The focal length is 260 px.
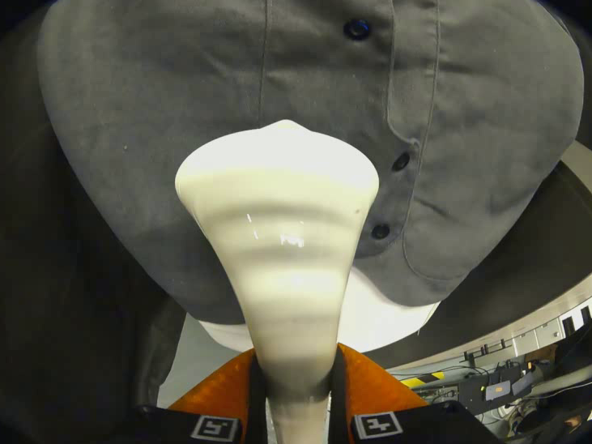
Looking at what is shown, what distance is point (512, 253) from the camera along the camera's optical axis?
22.2cm

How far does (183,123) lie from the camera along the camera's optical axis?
0.139 m

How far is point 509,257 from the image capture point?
22.6cm

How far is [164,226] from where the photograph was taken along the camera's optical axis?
181 mm

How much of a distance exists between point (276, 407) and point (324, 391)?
1.04 inches

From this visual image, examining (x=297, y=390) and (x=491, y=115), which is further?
(x=491, y=115)

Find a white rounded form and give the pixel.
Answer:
(388,318)

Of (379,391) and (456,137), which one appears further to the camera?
(456,137)

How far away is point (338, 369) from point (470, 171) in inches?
6.99

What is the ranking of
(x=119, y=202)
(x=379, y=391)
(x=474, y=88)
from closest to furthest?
(x=379, y=391)
(x=474, y=88)
(x=119, y=202)

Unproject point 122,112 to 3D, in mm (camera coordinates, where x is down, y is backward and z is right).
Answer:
(-87, -130, -115)

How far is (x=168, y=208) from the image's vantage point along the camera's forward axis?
0.172 meters

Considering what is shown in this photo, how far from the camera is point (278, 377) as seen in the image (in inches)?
3.91

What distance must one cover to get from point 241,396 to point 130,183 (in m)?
0.169

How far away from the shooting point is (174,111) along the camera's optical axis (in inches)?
5.27

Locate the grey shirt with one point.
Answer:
(226, 104)

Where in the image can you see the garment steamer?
(283,241)

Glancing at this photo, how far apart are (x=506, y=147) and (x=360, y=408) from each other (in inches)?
8.67

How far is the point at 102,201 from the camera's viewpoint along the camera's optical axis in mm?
168

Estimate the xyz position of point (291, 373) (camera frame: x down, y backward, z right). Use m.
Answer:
(0.077, -0.098, -0.002)
